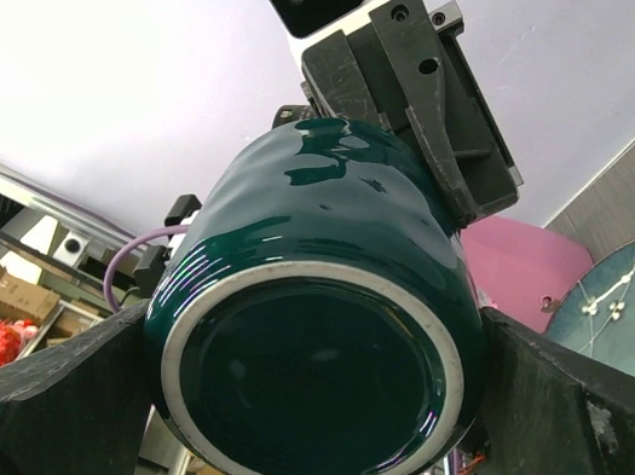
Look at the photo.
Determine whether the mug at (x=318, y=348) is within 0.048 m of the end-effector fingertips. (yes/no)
yes
